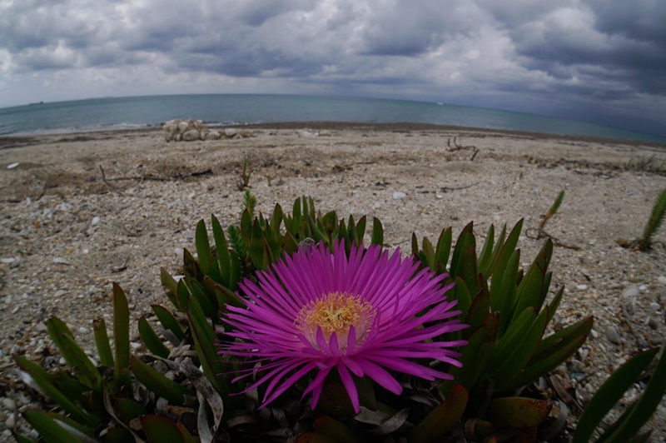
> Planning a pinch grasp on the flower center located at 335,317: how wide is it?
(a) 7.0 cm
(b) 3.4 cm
b
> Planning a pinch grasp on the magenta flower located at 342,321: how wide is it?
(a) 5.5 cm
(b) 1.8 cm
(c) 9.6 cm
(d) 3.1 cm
c
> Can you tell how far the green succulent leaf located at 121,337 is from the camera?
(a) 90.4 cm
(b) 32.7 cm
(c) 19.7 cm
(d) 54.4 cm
c
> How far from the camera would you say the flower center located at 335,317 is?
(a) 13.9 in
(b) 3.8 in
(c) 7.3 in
c
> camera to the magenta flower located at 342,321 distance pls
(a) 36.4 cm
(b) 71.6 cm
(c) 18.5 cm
c
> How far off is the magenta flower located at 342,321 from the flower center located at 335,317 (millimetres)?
3 mm
